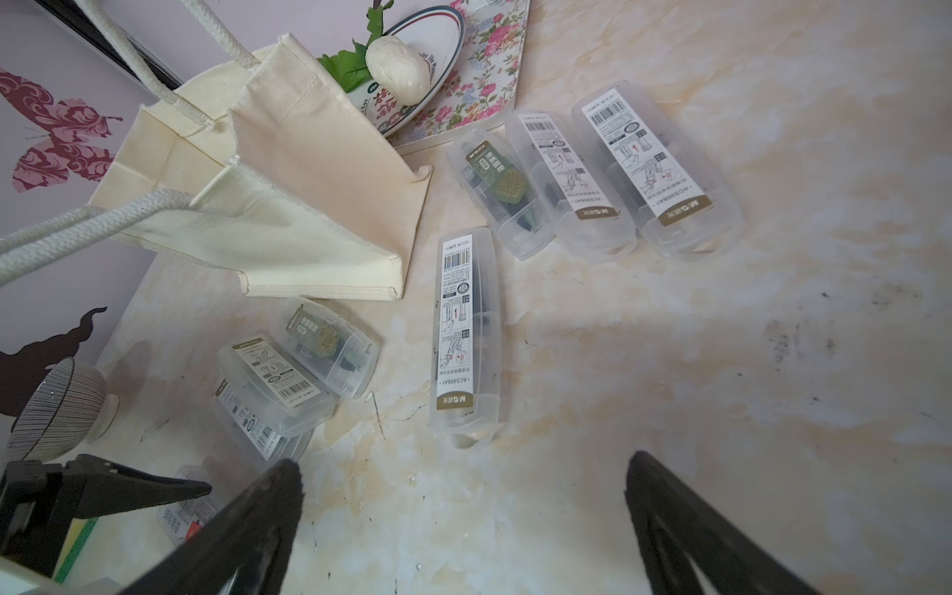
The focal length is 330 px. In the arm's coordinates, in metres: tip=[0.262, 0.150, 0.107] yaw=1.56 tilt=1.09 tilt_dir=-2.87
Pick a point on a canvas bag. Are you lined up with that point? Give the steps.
Canvas bag: at (282, 193)
Spot straight below the gripper: (557, 491)
Offset right in the image ≈ -0.109 m
Offset up in the image ≈ 0.138 m
Image right, in the arm's axes = (cos(yaw), sin(yaw)) = (cos(1.56), sin(1.56)) = (0.011, 1.000)
Image up, in the arm's axes = (-sin(yaw), cos(yaw)) = (-1.000, 0.011)
Move = offset right * image right + offset up * image up = -0.109 * (0.011, 1.000) + 0.138 * (-1.000, 0.011) = (-0.139, -0.107) m
Target = tip + move = (0.262, 0.150) + (-0.139, -0.107) = (0.123, 0.043) m
Distance to move = sqrt((-0.139)^2 + (-0.107)^2) = 0.175 m
Lined up (within 0.02 m)? 0.175 >= 0.02, so no
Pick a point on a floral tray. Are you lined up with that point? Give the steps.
Floral tray: at (474, 100)
Spot straight below the gripper: (557, 491)
Offset right in the image ≈ -0.034 m
Offset up in the image ≈ 0.313 m
Image right, in the arm's axes = (cos(yaw), sin(yaw)) = (cos(1.56), sin(1.56)) = (0.011, 1.000)
Image up, in the arm's axes = (-sin(yaw), cos(yaw)) = (-1.000, 0.011)
Move = offset right * image right + offset up * image up = -0.034 * (0.011, 1.000) + 0.313 * (-1.000, 0.011) = (-0.313, -0.031) m
Target = tip + move = (0.262, 0.150) + (-0.313, -0.031) = (-0.051, 0.119) m
Distance to move = sqrt((-0.313)^2 + (-0.031)^2) = 0.315 m
Lined up (within 0.02 m)? 0.315 >= 0.02, so no
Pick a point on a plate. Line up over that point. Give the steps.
Plate: at (431, 29)
Spot straight below the gripper: (557, 491)
Offset right in the image ≈ -0.076 m
Offset up in the image ≈ 0.439 m
Image right, in the arm's axes = (cos(yaw), sin(yaw)) = (cos(1.56), sin(1.56)) = (0.011, 1.000)
Image up, in the arm's axes = (-sin(yaw), cos(yaw)) = (-1.000, 0.011)
Move = offset right * image right + offset up * image up = -0.076 * (0.011, 1.000) + 0.439 * (-1.000, 0.011) = (-0.440, -0.071) m
Target = tip + move = (0.262, 0.150) + (-0.440, -0.071) = (-0.178, 0.079) m
Distance to move = sqrt((-0.440)^2 + (-0.071)^2) = 0.446 m
Already lined up (within 0.02 m)? 0.446 >= 0.02, so no
